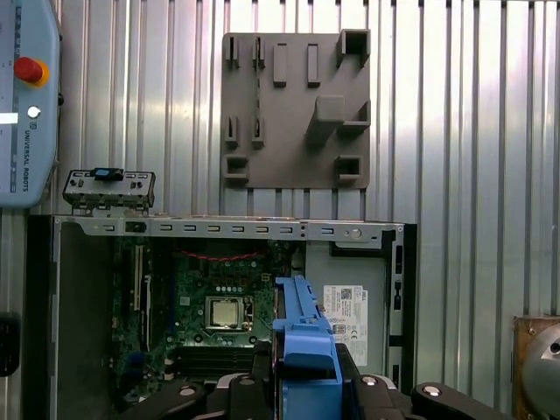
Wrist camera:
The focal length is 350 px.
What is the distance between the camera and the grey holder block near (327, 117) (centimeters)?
The depth is 34 cm.
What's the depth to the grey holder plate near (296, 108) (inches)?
About 19 in.
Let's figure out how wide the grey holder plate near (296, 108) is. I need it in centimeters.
20 cm wide.
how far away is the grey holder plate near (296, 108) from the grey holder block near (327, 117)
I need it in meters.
That's roughly 0.15 m.
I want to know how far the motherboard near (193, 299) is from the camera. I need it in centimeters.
47 cm.
